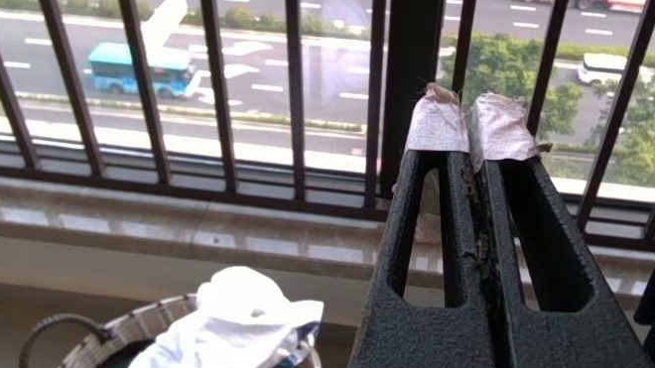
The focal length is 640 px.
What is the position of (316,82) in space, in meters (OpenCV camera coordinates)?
(-0.018, -0.168, 1.075)

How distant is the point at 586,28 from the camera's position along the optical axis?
87.1cm

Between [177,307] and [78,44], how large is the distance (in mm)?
466

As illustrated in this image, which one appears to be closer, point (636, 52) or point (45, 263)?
point (636, 52)

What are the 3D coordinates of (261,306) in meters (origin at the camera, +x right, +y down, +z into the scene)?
(-0.090, 0.169, 0.945)

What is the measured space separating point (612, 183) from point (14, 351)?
121.6 centimetres

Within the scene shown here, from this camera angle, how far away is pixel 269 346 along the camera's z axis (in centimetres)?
88.1

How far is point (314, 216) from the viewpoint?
127.5 cm

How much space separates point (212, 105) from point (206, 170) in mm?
152

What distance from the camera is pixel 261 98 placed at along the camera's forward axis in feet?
3.73

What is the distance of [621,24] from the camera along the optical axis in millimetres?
856

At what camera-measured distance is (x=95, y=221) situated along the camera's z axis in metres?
1.29

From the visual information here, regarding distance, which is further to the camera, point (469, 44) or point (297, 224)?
point (297, 224)

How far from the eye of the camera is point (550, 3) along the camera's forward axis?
854 millimetres

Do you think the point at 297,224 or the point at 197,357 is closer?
the point at 197,357

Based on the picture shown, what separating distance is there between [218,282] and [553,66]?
0.60 m

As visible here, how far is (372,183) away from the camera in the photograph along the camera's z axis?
1139mm

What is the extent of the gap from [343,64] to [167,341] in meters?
0.48

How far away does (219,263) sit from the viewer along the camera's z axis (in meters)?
1.30

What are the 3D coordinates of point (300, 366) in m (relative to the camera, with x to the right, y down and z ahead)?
(-0.036, 0.252, 0.938)

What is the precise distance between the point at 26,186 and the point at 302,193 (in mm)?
564
